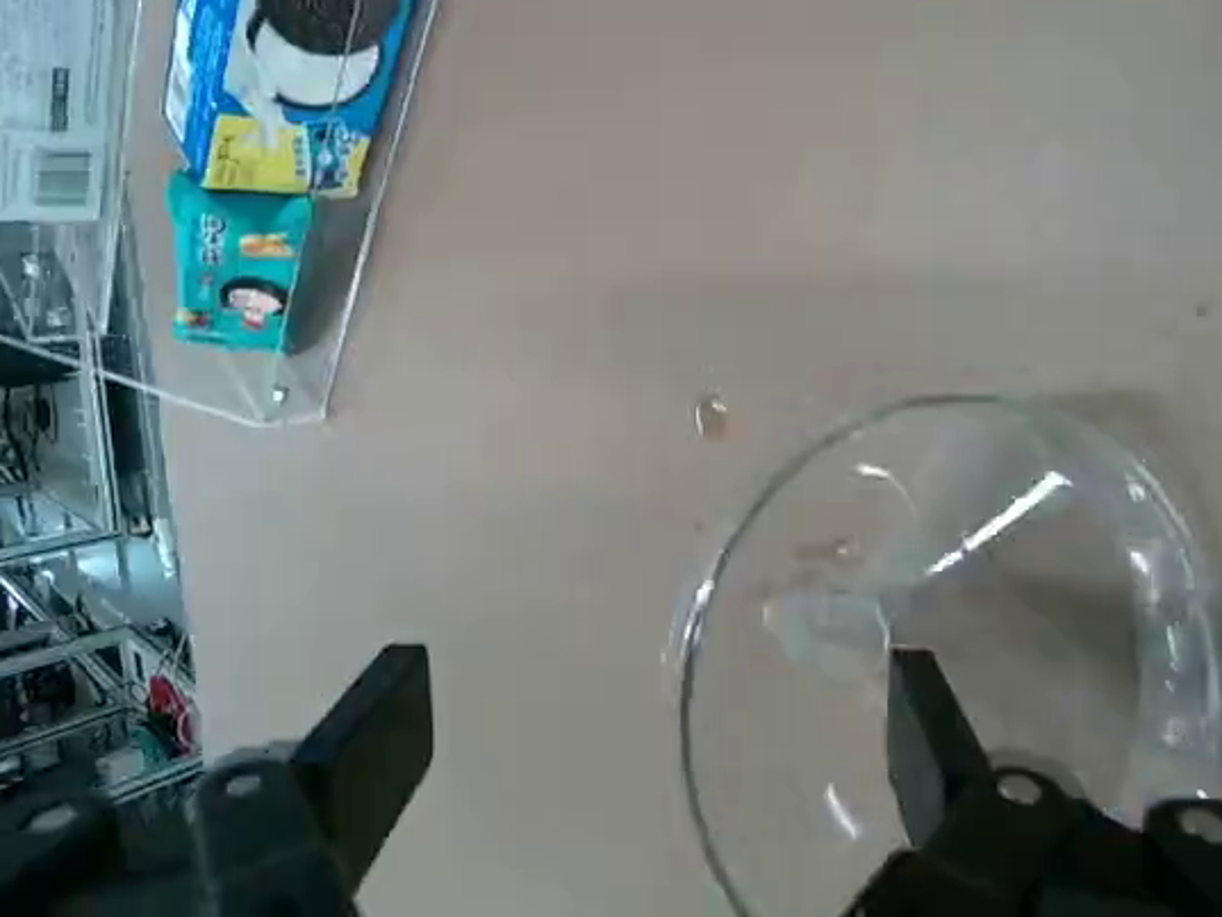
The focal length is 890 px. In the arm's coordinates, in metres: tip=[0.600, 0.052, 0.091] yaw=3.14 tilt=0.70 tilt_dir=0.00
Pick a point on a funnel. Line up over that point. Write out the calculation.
Funnel: pixel (956, 642)
Where the gripper would land: (920, 545)
Offset right in the image ≈ 0.010 m
Offset up in the image ≈ -0.024 m
Image right, in the arm's axes = (cos(yaw), sin(yaw)) = (cos(3.14), sin(3.14)) = (-1.000, 0.002)
Image up, in the arm's axes = (-sin(yaw), cos(yaw)) = (-0.002, -1.000)
Move = offset right × image right + offset up × image up = 0.010 × (-1.000, 0.002) + (-0.024) × (-0.002, -1.000) = (-0.010, 0.024) m
Goal = tip + move = (0.600, 0.052) + (-0.010, 0.024) = (0.590, 0.076) m
Length of the move = √((-0.010)² + 0.024²) = 0.026 m
Lined up to begin with (within 0.02 m)? 0.026 ≥ 0.02, so no
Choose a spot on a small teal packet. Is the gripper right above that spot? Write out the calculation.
Small teal packet: pixel (242, 265)
Where the gripper would land: (920, 545)
Offset right in the image ≈ -0.295 m
Offset up in the image ≈ 0.073 m
Image right, in the arm's axes = (cos(yaw), sin(yaw)) = (cos(3.14), sin(3.14)) = (-1.000, 0.002)
Image up, in the arm's axes = (-sin(yaw), cos(yaw)) = (-0.002, -1.000)
Move = offset right × image right + offset up × image up = -0.295 × (-1.000, 0.002) + 0.073 × (-0.002, -1.000) = (0.295, -0.074) m
Goal = tip + move = (0.600, 0.052) + (0.295, -0.074) = (0.895, -0.022) m
Length of the move = √(0.295² + (-0.074)²) = 0.304 m
Lined up (within 0.02 m)? 0.304 ≥ 0.02, so no
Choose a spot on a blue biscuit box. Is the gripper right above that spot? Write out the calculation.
Blue biscuit box: pixel (319, 7)
Where the gripper would land: (920, 545)
Offset right in the image ≈ -0.222 m
Offset up in the image ≈ 0.166 m
Image right, in the arm's axes = (cos(yaw), sin(yaw)) = (cos(3.14), sin(3.14)) = (-1.000, 0.002)
Image up, in the arm's axes = (-sin(yaw), cos(yaw)) = (-0.002, -1.000)
Move = offset right × image right + offset up × image up = -0.222 × (-1.000, 0.002) + 0.166 × (-0.002, -1.000) = (0.222, -0.166) m
Goal = tip + move = (0.600, 0.052) + (0.222, -0.166) = (0.822, -0.114) m
Length of the move = √(0.222² + (-0.166)²) = 0.277 m
Lined up (within 0.02 m)? 0.277 ≥ 0.02, so no
